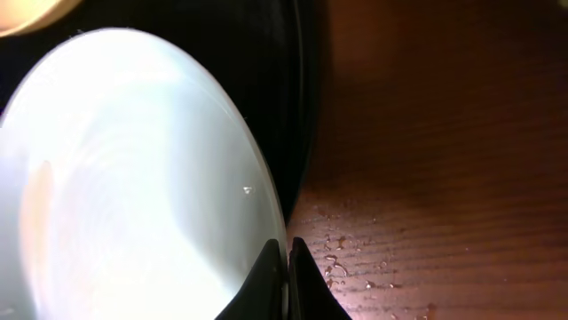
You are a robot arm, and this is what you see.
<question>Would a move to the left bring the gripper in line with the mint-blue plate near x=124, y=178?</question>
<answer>yes</answer>
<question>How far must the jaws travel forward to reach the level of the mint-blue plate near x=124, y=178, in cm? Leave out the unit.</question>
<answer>4.1</answer>
